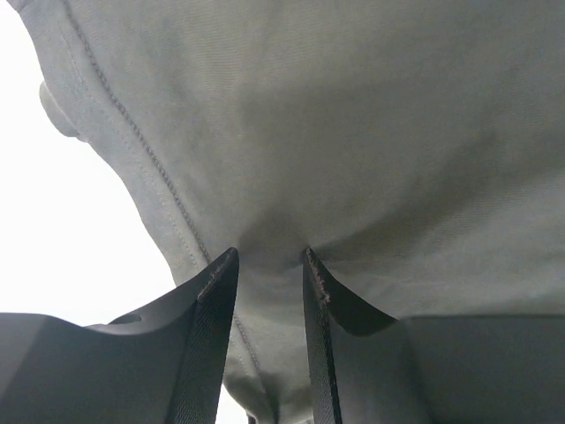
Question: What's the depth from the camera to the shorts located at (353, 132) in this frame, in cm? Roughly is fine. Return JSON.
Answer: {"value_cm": 12}

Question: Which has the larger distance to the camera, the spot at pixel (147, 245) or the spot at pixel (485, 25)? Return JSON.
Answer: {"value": "spot at pixel (147, 245)"}

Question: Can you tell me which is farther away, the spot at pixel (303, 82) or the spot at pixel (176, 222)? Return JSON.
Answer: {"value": "spot at pixel (176, 222)"}

